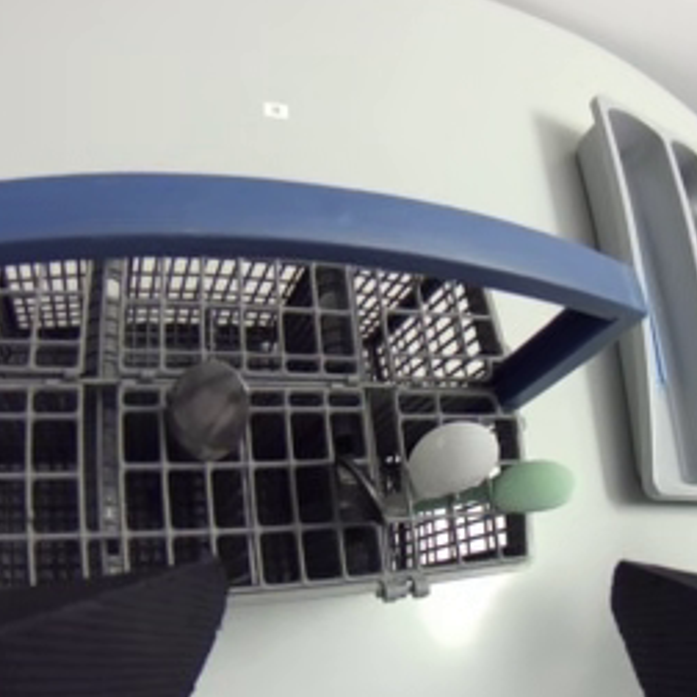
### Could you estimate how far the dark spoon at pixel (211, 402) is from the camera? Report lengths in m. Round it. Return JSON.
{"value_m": 0.19}

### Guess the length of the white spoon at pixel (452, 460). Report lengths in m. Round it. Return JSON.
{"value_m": 0.03}

